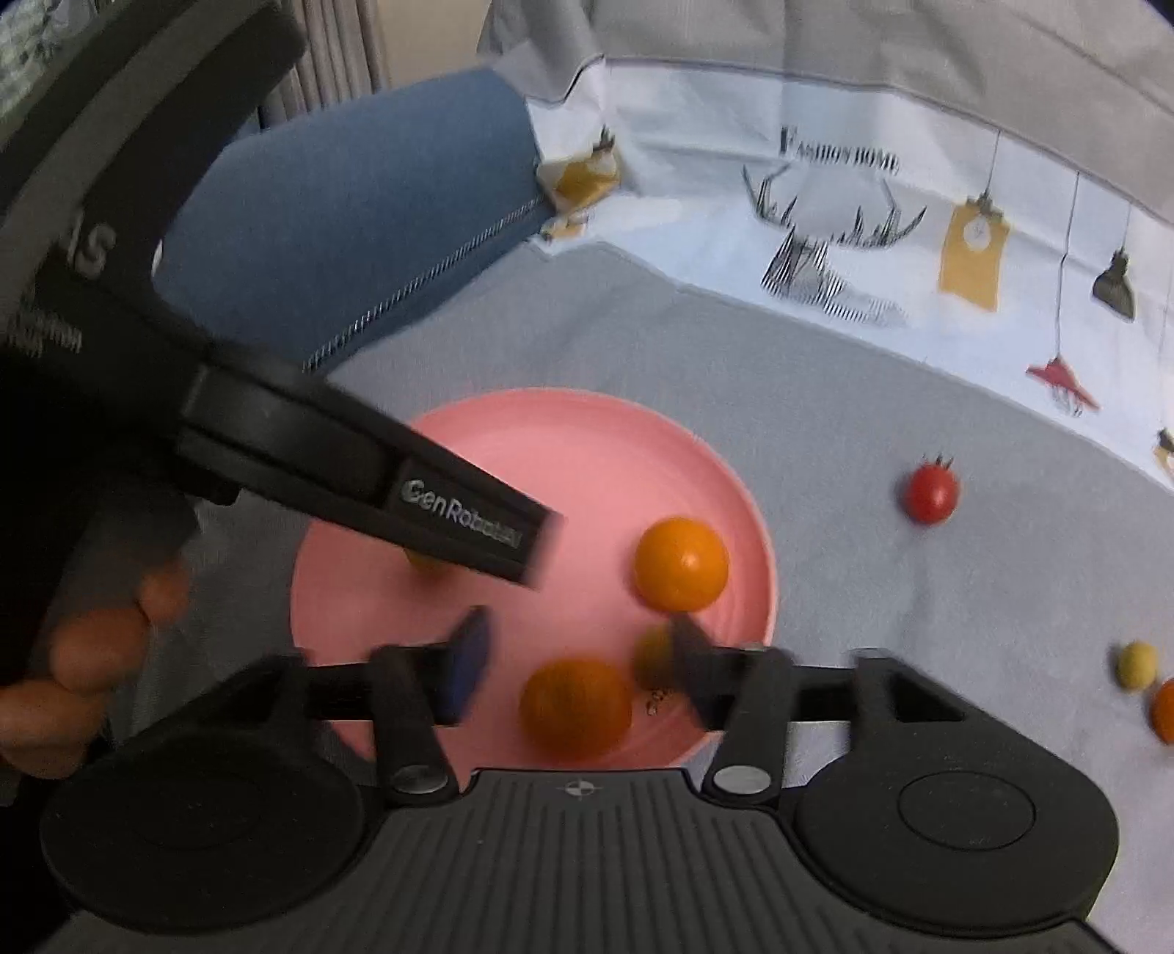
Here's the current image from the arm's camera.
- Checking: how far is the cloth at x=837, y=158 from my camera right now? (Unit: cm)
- About 39.6 cm from the camera.
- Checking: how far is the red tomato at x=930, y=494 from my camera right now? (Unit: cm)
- About 24.6 cm from the camera.
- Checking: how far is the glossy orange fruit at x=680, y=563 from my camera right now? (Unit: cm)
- About 20.6 cm from the camera.
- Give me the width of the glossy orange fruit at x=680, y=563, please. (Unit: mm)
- Approximately 39 mm.
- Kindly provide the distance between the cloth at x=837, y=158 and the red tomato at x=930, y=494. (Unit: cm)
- It comes to 34.6 cm.
